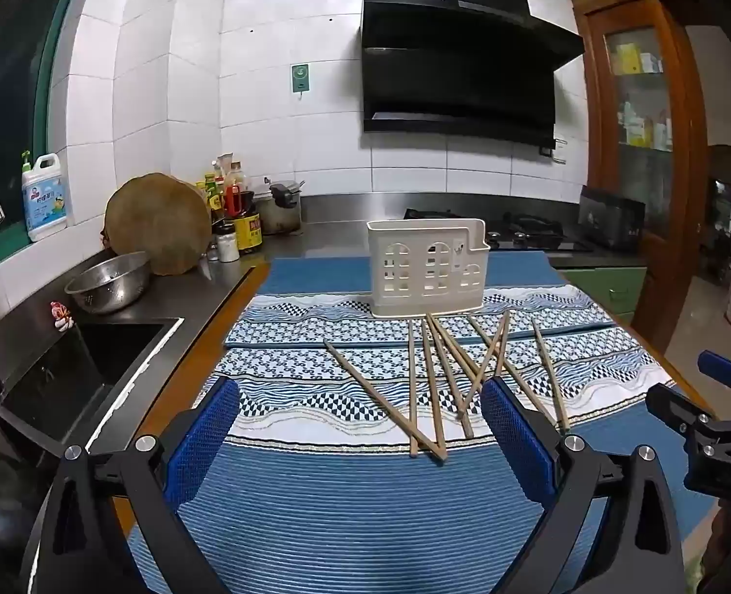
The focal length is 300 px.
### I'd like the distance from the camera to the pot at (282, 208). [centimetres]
Roughly 97.6 cm

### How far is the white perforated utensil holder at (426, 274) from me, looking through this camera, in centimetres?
Roughly 44.9 cm

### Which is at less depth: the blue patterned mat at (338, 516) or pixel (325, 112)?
The blue patterned mat at (338, 516)

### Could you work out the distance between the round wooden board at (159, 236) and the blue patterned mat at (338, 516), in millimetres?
Roughly 823 mm

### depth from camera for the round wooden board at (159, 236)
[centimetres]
Roughly 69.1 cm

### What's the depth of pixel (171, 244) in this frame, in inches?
Roughly 27.8 in

